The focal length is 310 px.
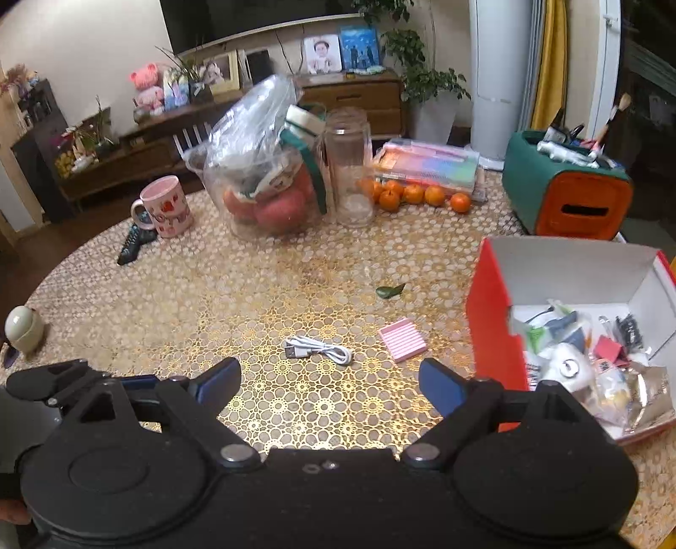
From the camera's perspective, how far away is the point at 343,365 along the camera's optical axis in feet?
1.083

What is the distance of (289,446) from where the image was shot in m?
0.275

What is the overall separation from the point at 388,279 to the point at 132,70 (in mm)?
2227

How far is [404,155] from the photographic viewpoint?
0.531 metres

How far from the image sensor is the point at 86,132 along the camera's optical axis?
1.541 meters

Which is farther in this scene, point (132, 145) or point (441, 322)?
point (132, 145)

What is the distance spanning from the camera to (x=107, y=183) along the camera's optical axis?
5.607 ft

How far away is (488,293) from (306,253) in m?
0.268

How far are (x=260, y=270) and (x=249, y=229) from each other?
9.1cm

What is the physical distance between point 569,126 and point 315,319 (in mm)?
1571

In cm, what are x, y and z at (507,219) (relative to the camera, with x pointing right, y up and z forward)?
(29.2, 11.3, 45.8)

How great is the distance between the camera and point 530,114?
107.8cm

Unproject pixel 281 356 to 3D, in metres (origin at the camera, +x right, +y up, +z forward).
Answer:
(-0.057, -0.077, 0.347)

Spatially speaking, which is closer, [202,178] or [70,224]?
[202,178]

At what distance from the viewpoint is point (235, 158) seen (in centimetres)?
39.5

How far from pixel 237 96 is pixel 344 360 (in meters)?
1.638

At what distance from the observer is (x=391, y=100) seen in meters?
1.322

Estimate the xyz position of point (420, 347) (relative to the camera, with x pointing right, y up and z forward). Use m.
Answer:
(0.096, -0.065, 0.326)

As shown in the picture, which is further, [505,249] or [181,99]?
[181,99]

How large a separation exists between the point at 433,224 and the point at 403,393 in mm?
281

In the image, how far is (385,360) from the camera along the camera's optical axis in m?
0.327

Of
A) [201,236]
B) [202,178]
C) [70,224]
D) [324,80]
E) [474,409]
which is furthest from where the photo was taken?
[70,224]

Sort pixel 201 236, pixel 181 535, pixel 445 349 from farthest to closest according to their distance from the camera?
pixel 201 236, pixel 445 349, pixel 181 535
